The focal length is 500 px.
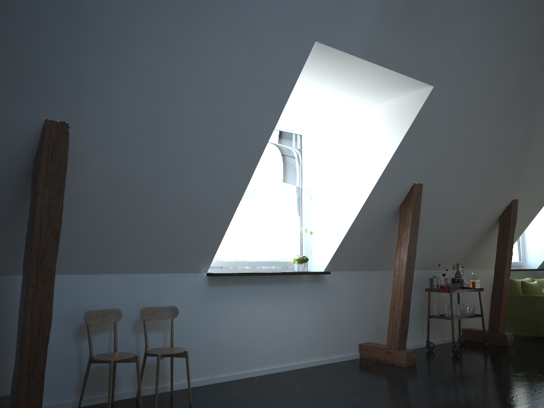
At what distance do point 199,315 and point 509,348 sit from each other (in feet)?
13.4

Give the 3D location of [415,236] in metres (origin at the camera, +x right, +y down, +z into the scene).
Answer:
(1.49, 0.33, 5.16)

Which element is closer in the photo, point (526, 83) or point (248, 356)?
point (248, 356)

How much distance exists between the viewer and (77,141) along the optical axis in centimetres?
305

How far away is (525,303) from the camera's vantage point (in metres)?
6.96

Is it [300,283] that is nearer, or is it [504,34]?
[504,34]

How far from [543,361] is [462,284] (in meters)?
1.15

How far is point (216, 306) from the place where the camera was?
4401 millimetres

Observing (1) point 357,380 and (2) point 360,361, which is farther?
(2) point 360,361

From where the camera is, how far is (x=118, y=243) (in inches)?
145

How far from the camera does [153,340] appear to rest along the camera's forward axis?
13.1 ft

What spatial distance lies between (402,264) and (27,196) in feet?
11.8

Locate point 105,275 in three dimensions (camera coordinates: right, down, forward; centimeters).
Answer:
(-128, 55, 380)

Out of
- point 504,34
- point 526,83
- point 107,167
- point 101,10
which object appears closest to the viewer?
point 101,10

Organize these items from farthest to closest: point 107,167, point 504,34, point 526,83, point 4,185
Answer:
point 526,83
point 504,34
point 107,167
point 4,185

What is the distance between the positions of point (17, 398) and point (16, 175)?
1.31 meters

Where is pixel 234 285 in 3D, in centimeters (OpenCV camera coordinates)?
(-35, 74, 454)

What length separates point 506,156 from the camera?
5.70 m

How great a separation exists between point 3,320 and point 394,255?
406cm

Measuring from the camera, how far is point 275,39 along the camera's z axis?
10.9 ft

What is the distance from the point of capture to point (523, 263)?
852 cm

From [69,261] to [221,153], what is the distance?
1.35m

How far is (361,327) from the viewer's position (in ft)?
18.2
